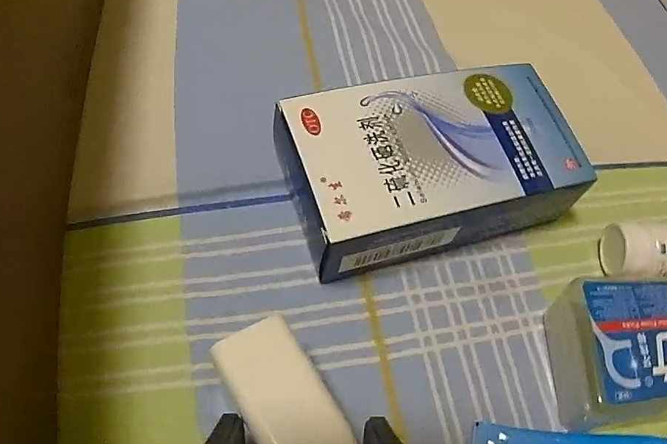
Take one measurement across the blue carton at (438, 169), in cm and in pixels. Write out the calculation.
True size ≈ 7.0 cm
Edges: (413, 77), (459, 246)
Apparent size = √((459 - 413)² + (246 - 77)²) = 175 px
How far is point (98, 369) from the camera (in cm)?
19.7
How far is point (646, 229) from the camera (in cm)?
20.5
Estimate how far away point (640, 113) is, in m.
0.270
